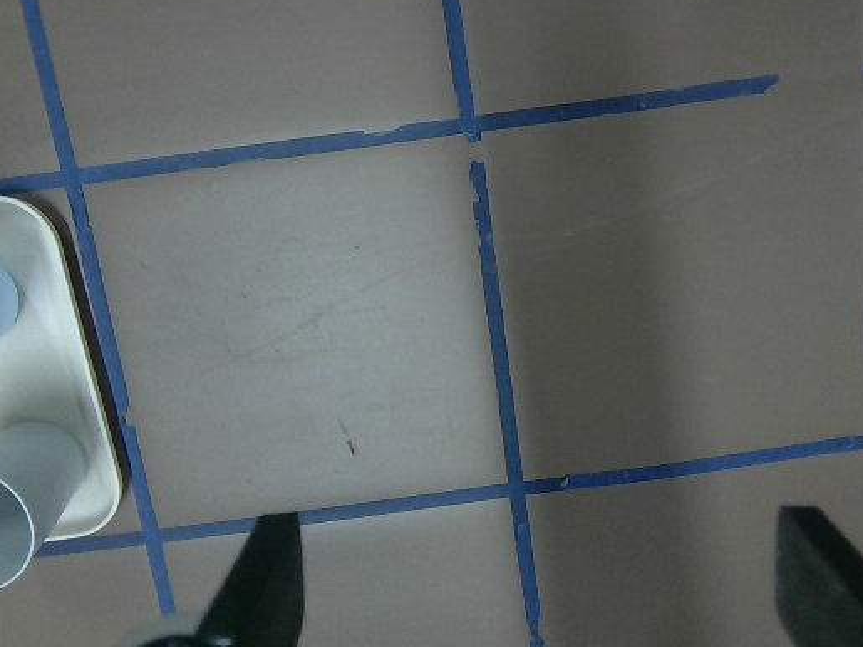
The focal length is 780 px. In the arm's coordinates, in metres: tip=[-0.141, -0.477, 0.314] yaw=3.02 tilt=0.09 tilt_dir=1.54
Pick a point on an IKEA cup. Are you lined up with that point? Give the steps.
IKEA cup: pixel (2, 478)
Spot straight below the gripper: (489, 239)
Error right in the image ≈ -0.267 m
Error up in the image ≈ -0.114 m
Image right, in the arm's axes = (cos(yaw), sin(yaw)) = (cos(3.02), sin(3.02)) = (-0.993, 0.121)
Image up, in the arm's axes = (-sin(yaw), cos(yaw)) = (-0.121, -0.993)
Move = error right * image right + error up * image up = -0.267 * (-0.993, 0.121) + (-0.114) * (-0.121, -0.993) = (0.279, 0.081) m
Goal = tip + move = (-0.141, -0.477) + (0.279, 0.081) = (0.138, -0.396) m
Length of the move = sqrt(0.279^2 + 0.081^2) = 0.291 m
Lined up (within 0.02 m)? 0.291 >= 0.02, so no
